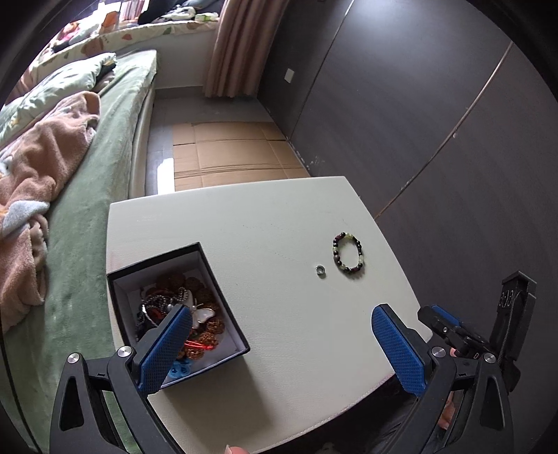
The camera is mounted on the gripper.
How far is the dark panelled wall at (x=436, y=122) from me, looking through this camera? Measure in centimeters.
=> About 44.4 centimeters from the camera.
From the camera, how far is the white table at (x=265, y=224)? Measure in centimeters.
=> Approximately 30.4 centimeters.
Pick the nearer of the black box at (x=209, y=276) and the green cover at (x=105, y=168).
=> The black box is the nearer one.
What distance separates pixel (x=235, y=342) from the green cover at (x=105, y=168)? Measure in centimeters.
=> Roughly 36.5 centimeters in a straight line.
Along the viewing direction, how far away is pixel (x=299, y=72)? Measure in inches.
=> The depth is 36.8 inches.
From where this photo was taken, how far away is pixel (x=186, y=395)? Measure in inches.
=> Around 6.4 inches.
